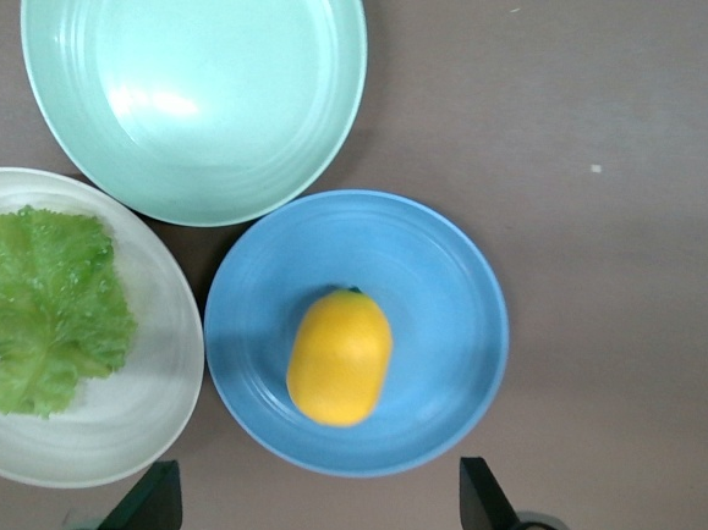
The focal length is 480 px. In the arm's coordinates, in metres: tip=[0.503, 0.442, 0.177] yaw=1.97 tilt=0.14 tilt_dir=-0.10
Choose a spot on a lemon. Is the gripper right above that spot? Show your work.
Lemon: at (341, 351)
Spot straight below the gripper: (343, 351)
Error right in the image ~ -0.002 m
Error up in the image ~ 0.001 m
Image right, in the arm's axes = (cos(yaw), sin(yaw)) = (cos(1.97), sin(1.97)) = (-0.389, 0.921)
Image up, in the arm's axes = (-sin(yaw), cos(yaw)) = (-0.921, -0.389)
Move = error right * image right + error up * image up = -0.002 * (-0.389, 0.921) + 0.001 * (-0.921, -0.389) = (0.000, -0.002) m
Target = tip + move = (0.503, 0.442) + (0.000, -0.002) = (0.503, 0.440) m
Length of the move = sqrt(0.000**2 + (-0.002)**2) = 0.002 m
Lined up (within 0.02 m)? 0.002 < 0.02, so yes
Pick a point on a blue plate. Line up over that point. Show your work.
Blue plate: at (374, 241)
Spot straight below the gripper: (343, 351)
Error right in the image ~ 0.016 m
Error up in the image ~ 0.057 m
Image right, in the arm's axes = (cos(yaw), sin(yaw)) = (cos(1.97), sin(1.97)) = (-0.389, 0.921)
Image up, in the arm's axes = (-sin(yaw), cos(yaw)) = (-0.921, -0.389)
Move = error right * image right + error up * image up = 0.016 * (-0.389, 0.921) + 0.057 * (-0.921, -0.389) = (-0.059, -0.007) m
Target = tip + move = (0.503, 0.442) + (-0.059, -0.007) = (0.444, 0.435) m
Length of the move = sqrt((-0.059)**2 + (-0.007)**2) = 0.059 m
Lined up before the move (within 0.02 m)? 0.059 >= 0.02, so no
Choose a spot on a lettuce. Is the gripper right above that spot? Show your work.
Lettuce: at (43, 308)
Spot straight below the gripper: (343, 351)
Error right in the image ~ -0.190 m
Error up in the image ~ 0.021 m
Image right, in the arm's axes = (cos(yaw), sin(yaw)) = (cos(1.97), sin(1.97)) = (-0.389, 0.921)
Image up, in the arm's axes = (-sin(yaw), cos(yaw)) = (-0.921, -0.389)
Move = error right * image right + error up * image up = -0.190 * (-0.389, 0.921) + 0.021 * (-0.921, -0.389) = (0.055, -0.183) m
Target = tip + move = (0.503, 0.442) + (0.055, -0.183) = (0.558, 0.259) m
Length of the move = sqrt(0.055**2 + (-0.183)**2) = 0.191 m
Lined up (within 0.02 m)? 0.191 >= 0.02, so no
